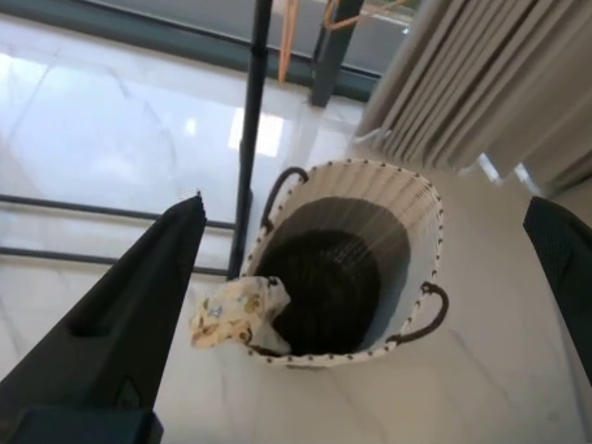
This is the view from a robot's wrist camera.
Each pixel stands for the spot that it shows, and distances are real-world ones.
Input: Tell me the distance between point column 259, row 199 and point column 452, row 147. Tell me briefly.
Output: Roughly 0.66 meters.
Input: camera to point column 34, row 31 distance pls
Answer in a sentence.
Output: I'd estimate 1.39 meters.
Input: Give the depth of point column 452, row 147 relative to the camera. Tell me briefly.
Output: Maybe 1.36 meters.
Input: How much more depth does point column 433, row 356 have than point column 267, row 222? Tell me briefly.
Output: 0.43 meters behind.
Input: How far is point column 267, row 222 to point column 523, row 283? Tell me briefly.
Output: About 1.02 meters apart.
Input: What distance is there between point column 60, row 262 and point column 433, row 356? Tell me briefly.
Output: Around 1.05 meters.
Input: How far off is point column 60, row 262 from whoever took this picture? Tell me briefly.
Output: Roughly 1.12 meters.
